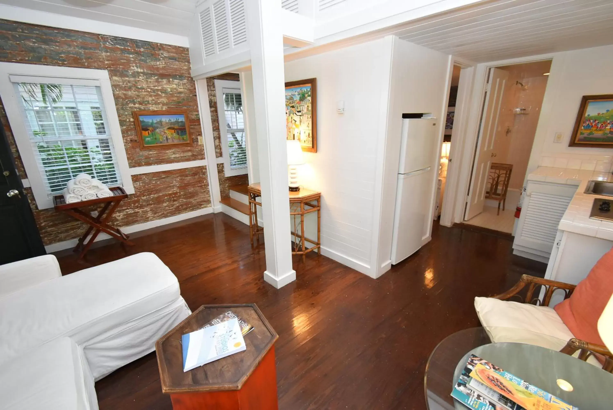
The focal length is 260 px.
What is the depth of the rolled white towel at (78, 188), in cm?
307.4
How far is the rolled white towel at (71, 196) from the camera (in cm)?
304.1
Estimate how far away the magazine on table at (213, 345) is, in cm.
126.8
